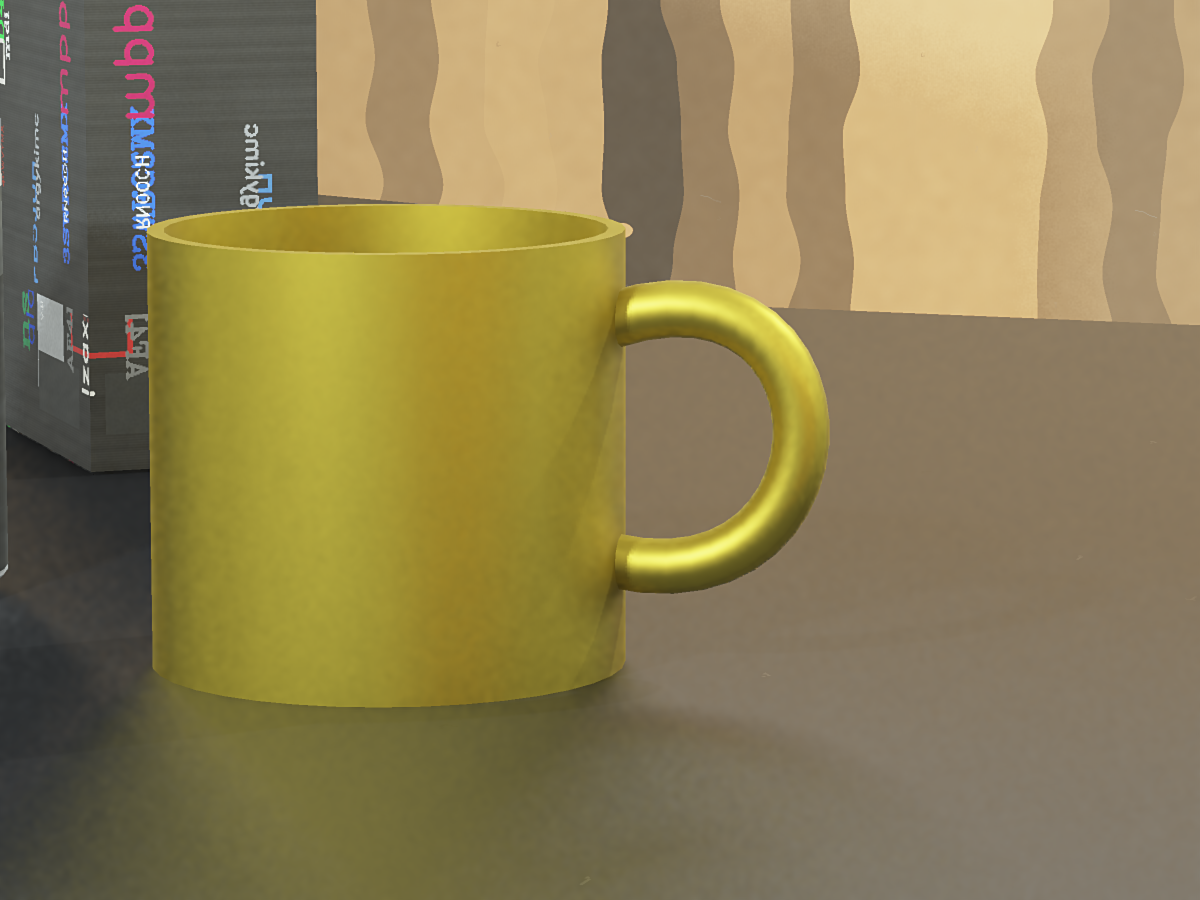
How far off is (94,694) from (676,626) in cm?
12.0

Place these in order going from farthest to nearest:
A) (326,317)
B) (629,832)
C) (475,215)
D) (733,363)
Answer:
(733,363)
(475,215)
(326,317)
(629,832)

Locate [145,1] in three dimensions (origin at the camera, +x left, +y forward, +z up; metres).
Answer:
(0.099, 1.113, 0.098)

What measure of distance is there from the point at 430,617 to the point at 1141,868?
163 millimetres

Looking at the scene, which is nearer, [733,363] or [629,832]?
[629,832]

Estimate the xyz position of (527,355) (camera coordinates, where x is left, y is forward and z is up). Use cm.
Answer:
(1.2, 87.0, 1.6)

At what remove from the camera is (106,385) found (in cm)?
112.2

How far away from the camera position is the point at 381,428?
863 millimetres

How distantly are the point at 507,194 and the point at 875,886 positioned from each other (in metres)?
1.077

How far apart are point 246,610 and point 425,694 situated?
0.112ft

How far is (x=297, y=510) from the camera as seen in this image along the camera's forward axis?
868 mm

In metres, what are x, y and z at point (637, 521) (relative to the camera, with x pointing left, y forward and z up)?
(-0.008, 1.062, -0.015)

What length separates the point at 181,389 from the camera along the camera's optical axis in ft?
2.888

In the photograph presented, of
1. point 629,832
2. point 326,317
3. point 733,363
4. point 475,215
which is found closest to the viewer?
point 629,832

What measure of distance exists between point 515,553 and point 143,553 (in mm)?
169

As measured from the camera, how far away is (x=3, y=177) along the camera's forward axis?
118.5 cm

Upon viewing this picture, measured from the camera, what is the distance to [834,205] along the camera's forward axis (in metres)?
1.765

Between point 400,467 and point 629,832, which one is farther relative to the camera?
point 400,467

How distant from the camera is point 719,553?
89.4 cm

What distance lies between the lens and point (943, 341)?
1.350 metres

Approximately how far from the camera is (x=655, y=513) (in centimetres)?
107.2

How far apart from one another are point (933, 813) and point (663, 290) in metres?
0.137

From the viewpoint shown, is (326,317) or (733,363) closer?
(326,317)
